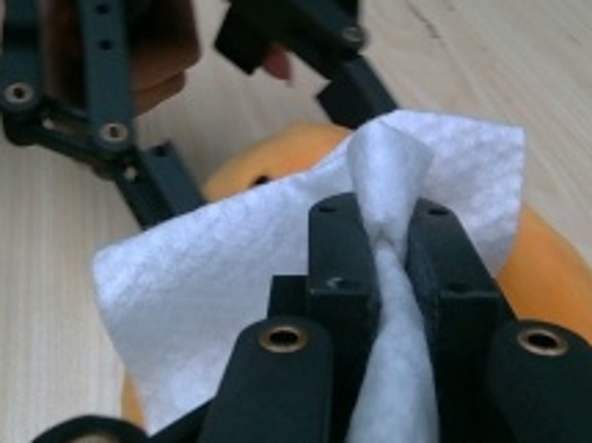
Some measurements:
The nearer to the camera, of point (461, 97) and point (246, 348), is point (246, 348).
Point (246, 348) lies at a distance from point (461, 97) of about 28 cm.
From the look of it, point (403, 169) is 10 cm from the camera.
The Euclidean distance from point (216, 147) to point (202, 92) measures 5 cm.
Seen from the camera, point (560, 185) lies at a depth of 27 cm.
Looking through the camera, point (202, 92) is about 33 cm away.
